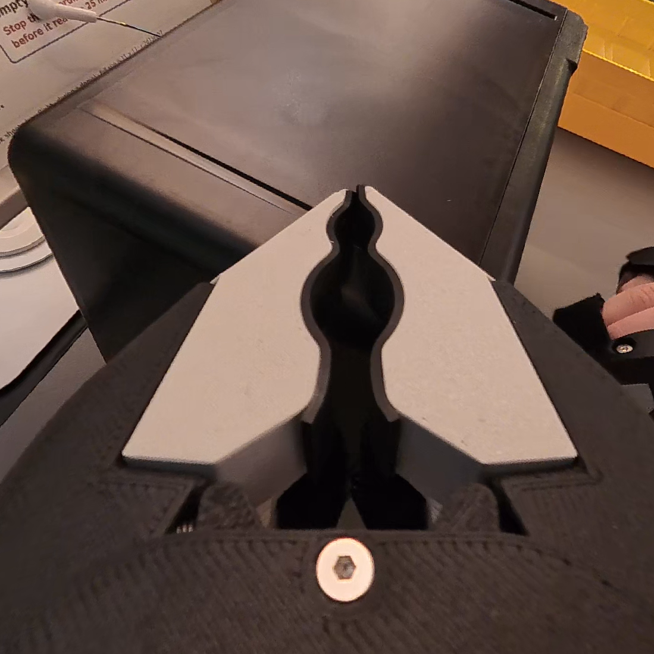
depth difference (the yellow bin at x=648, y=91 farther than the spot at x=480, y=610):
40 cm
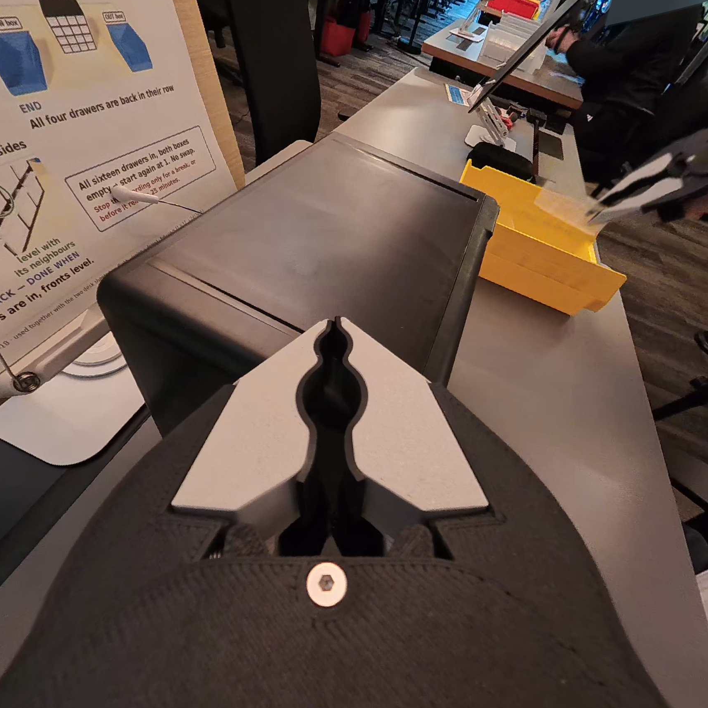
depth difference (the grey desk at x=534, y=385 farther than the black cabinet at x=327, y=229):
28 cm
